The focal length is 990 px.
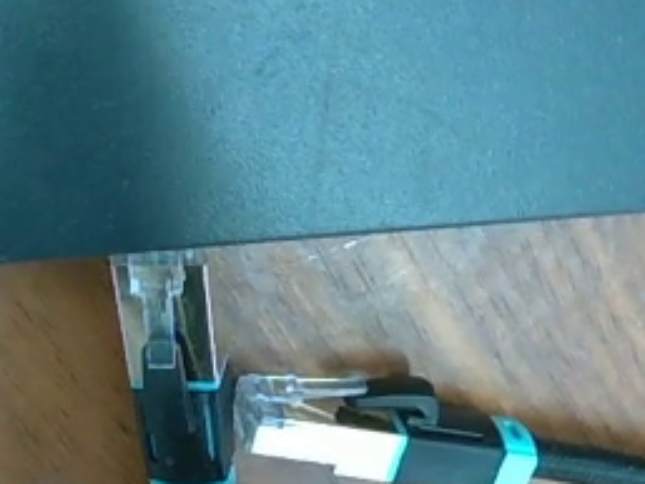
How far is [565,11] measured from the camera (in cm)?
10.3

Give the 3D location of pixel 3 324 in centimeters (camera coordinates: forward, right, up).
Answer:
(13.0, -4.3, -1.1)

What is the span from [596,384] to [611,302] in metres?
0.01

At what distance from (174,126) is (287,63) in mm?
12

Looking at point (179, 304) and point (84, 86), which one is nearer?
point (84, 86)

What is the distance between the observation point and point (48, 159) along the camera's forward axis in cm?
9.8

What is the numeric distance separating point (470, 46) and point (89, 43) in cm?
3.7

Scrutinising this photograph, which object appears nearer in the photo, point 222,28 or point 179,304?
point 222,28

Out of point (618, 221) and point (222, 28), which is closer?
point (222, 28)

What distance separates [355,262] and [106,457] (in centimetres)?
4.6

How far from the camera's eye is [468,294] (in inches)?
5.71

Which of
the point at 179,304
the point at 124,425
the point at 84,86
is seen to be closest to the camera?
the point at 84,86

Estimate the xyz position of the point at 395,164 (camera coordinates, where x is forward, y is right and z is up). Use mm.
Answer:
(105, 7, 8)

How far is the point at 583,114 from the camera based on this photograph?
107mm

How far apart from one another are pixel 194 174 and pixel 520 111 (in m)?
0.03

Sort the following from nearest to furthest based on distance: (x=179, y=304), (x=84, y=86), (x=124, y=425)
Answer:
(x=84, y=86), (x=179, y=304), (x=124, y=425)

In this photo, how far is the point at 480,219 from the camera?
11.0 cm

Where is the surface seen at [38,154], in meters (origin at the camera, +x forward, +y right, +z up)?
(0.098, -0.028, 0.009)

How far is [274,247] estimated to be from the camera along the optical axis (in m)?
0.14

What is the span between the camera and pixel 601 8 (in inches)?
4.09

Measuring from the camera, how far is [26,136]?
3.82 inches

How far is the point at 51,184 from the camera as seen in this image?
99 mm
